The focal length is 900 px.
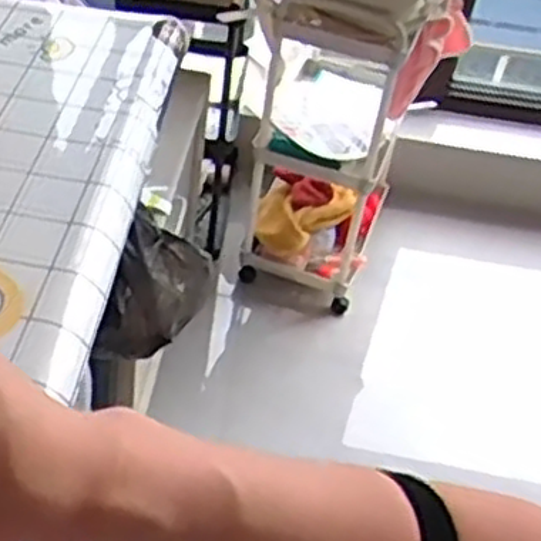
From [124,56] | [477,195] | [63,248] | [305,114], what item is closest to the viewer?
[63,248]

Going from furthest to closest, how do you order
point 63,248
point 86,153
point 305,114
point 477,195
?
1. point 477,195
2. point 305,114
3. point 86,153
4. point 63,248

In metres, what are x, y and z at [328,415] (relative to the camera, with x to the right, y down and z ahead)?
(0.112, 0.285, 1.849)

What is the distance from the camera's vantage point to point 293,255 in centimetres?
171.9

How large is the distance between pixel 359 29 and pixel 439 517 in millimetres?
1066

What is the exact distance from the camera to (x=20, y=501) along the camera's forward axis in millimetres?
310

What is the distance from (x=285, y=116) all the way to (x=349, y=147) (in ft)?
0.41

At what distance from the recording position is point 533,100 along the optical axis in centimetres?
208.9

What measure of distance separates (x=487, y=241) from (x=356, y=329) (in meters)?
0.52

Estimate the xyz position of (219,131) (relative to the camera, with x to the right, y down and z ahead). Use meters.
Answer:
(-0.088, -0.244, 1.579)

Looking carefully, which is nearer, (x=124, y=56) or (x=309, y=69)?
(x=124, y=56)

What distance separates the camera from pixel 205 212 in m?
1.70

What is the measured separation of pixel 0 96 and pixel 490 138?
1446 millimetres

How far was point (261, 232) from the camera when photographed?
171.7 centimetres

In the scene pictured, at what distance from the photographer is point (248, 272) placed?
5.757 feet

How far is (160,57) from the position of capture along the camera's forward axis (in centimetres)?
87.7

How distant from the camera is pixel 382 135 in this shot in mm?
1552

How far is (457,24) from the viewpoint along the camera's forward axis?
4.931 ft

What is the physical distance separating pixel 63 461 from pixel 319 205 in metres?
1.49

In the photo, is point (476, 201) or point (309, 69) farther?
point (476, 201)

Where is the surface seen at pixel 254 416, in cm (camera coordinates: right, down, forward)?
(-3.4, 28.3, 180.4)

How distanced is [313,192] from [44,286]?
1163 mm

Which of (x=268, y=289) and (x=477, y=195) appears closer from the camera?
(x=268, y=289)
